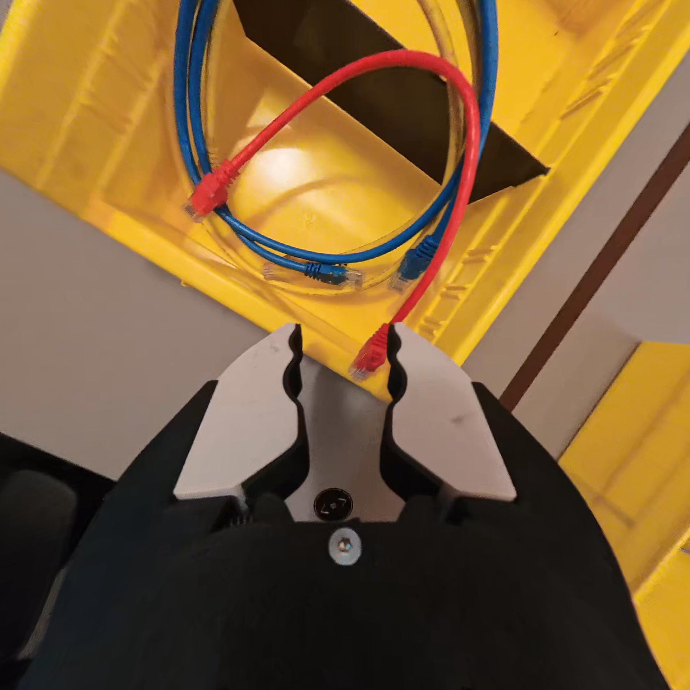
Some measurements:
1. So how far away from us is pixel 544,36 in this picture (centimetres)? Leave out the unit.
19.7
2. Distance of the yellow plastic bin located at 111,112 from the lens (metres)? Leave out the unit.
0.141
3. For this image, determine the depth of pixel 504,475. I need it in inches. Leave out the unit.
2.6
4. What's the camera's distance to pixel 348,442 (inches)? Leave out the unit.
9.9
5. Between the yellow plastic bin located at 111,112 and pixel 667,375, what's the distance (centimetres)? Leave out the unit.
39.3
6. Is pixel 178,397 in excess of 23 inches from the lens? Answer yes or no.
no
